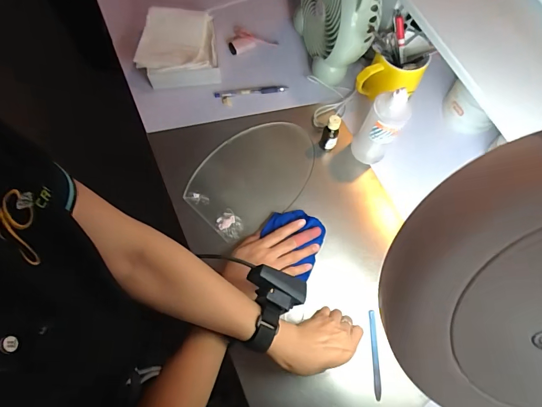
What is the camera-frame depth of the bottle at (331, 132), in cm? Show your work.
Edge pixels: (336, 114), (325, 150)
True size across the view ≈ 6.2 cm
Size in the image = √((336 − 325)² + (150 − 114)²) = 38 px
Focal length ≈ 370 px
Distance = focal length × true size ÷ size in the image = 370 × 6.2 ÷ 38 = 60.4 cm
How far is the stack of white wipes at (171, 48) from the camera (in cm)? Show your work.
Edge pixels: (133, 59), (217, 59)
True size across the view ≈ 16.0 cm
Size in the image = 217 − 133 = 84 px
Distance = focal length × true size ÷ size in the image = 370 × 16.0 ÷ 84 = 70.5 cm
